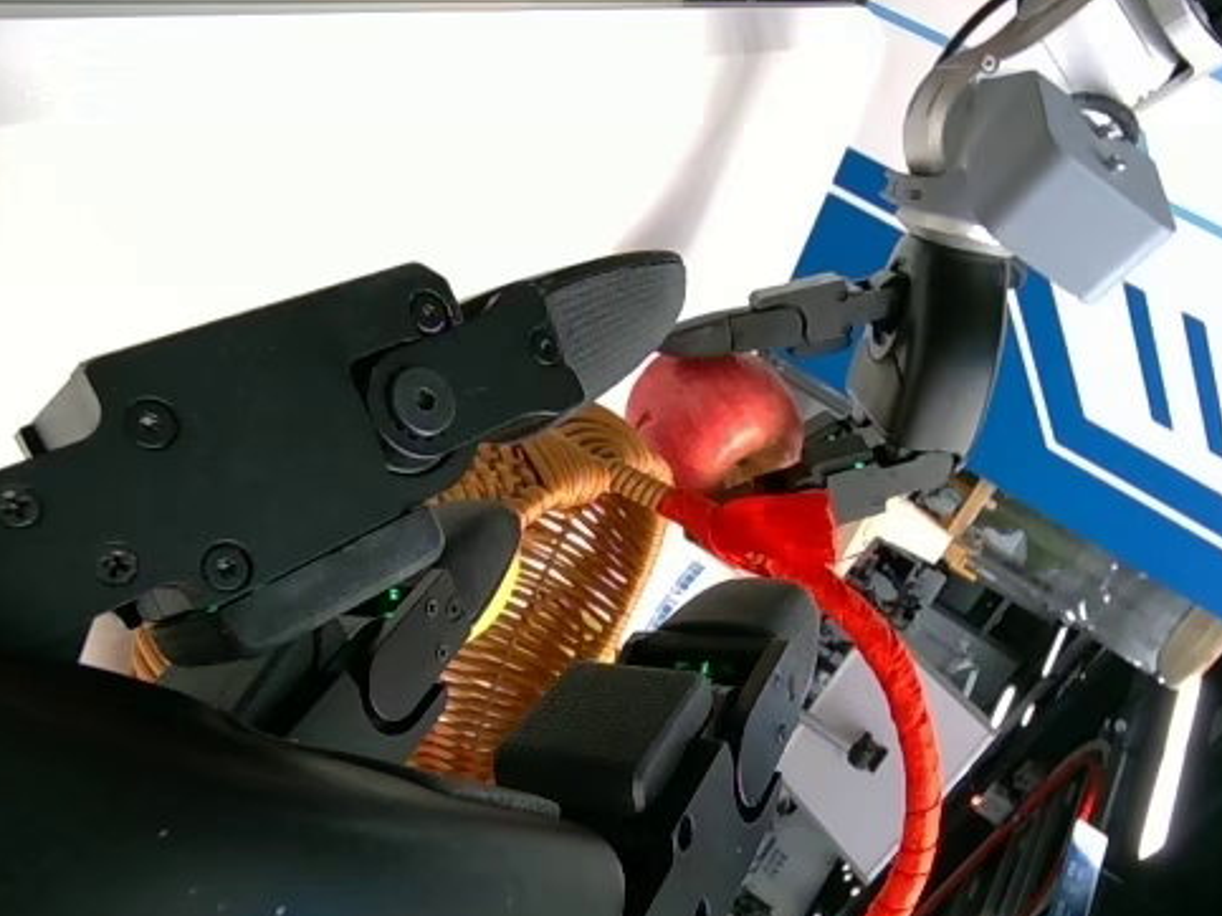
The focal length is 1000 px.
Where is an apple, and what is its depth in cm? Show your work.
Pixel: (719, 418)
Opposite edges: (714, 358), (714, 487)
Span in pixels = 487 - 358 = 129 px
True span ≈ 5.2 cm
Distance from the camera = focal length · true span / span in pixels = 1000 · 5.2 / 129 = 40.3 cm
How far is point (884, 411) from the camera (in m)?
0.388
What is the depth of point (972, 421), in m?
0.380
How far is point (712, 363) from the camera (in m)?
0.405
